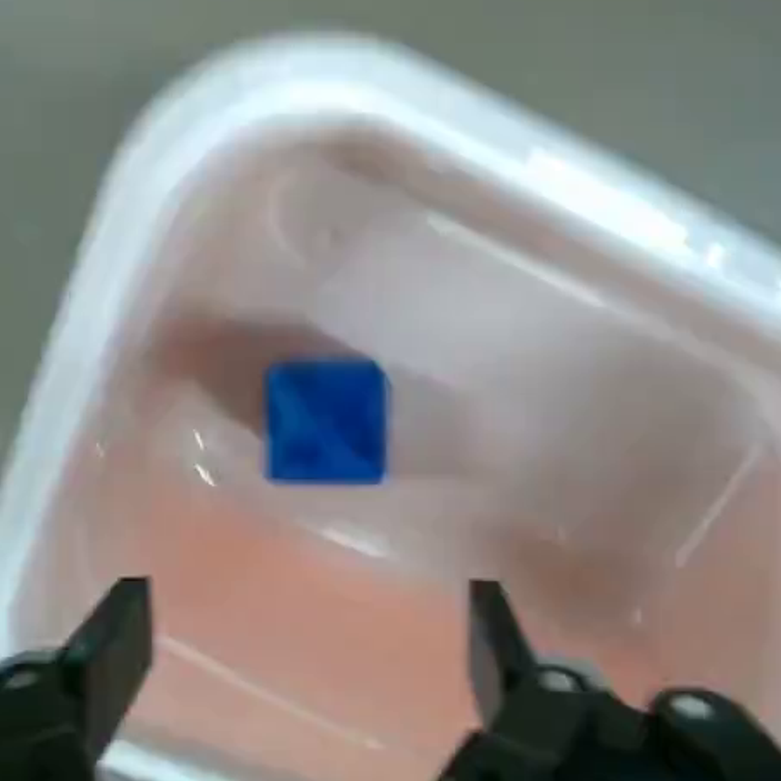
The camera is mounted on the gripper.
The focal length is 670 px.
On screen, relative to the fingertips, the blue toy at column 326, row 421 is higher.
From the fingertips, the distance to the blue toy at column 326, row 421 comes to 16cm.
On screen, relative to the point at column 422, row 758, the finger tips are higher.
